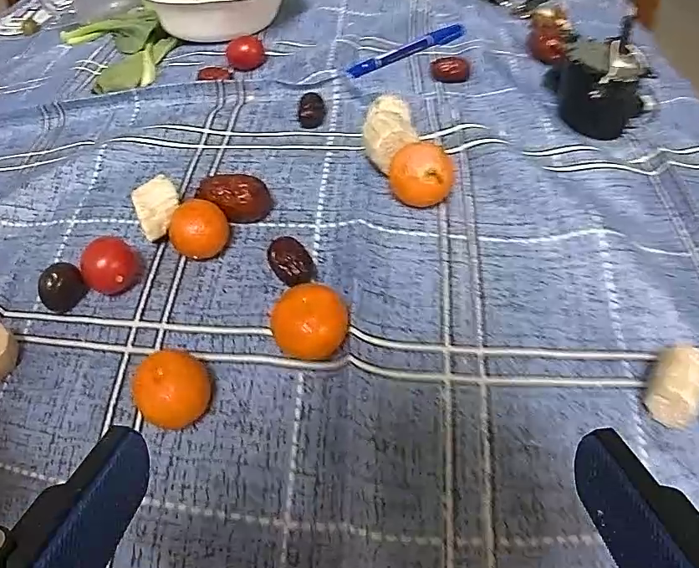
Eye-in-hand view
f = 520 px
1. So how far away from us is the point at x=515, y=529 in this picture? Answer in a sentence.
Seen from the camera, the point at x=515, y=529 lies at a depth of 17.5 centimetres.
2. Work out whether the point at x=482, y=386 or the point at x=171, y=537 is the more distant one. Answer in a sentence.
Of the point at x=482, y=386 and the point at x=171, y=537, the one sitting further away is the point at x=482, y=386.
3. How far is the point at x=262, y=23 from where the picture was taken? Answer in a sentence.
Looking through the camera, the point at x=262, y=23 is about 41.8 centimetres away.
4. What's the depth of the point at x=672, y=565 in this frame? Answer in a sentence.
The distance between the lens and the point at x=672, y=565 is 6.1 centimetres.
5. Is the point at x=508, y=479 nearer to the point the photo was taken from than the point at x=8, y=36?
yes
